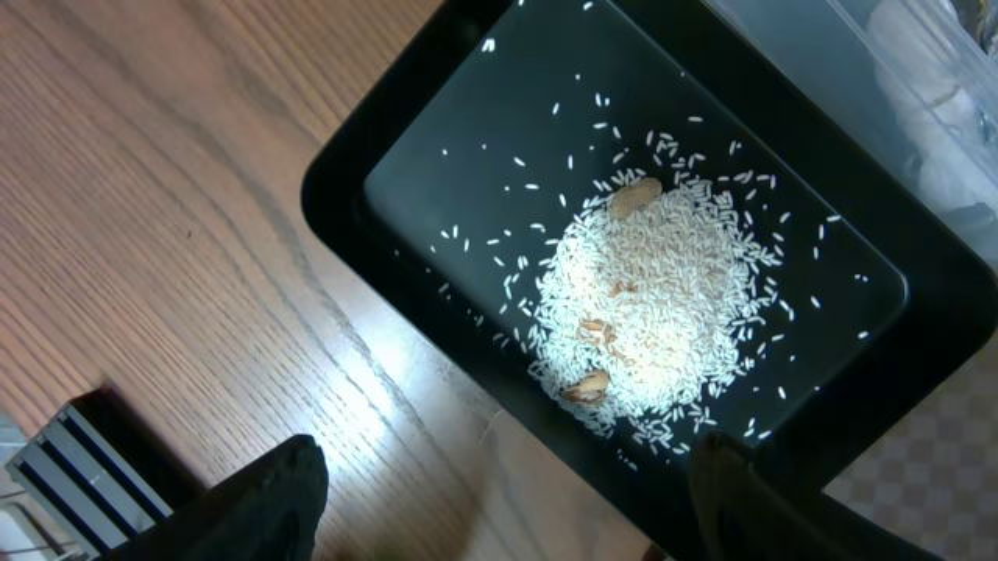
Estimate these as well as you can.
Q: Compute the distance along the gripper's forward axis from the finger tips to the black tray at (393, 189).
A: around 7.5 in
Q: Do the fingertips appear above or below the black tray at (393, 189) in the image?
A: below
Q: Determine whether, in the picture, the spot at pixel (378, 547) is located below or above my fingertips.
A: below
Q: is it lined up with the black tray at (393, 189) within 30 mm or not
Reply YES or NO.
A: NO
